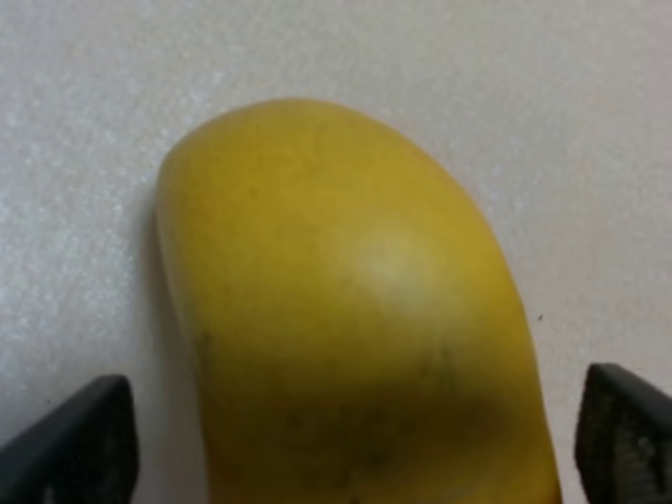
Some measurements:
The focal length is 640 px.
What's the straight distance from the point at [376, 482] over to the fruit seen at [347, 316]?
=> Approximately 2.3 centimeters.
